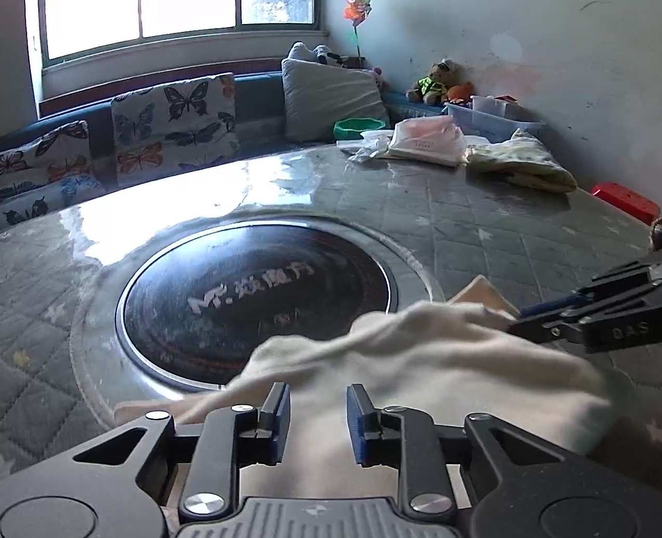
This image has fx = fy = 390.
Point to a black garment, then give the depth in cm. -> not visible
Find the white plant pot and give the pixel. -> not visible
Which has the lower depth value, point (310, 456) or the round black hotplate at (259, 302)? -> point (310, 456)
Say how far point (281, 125) is from point (71, 39). [cm] Digits only. -> 160.7
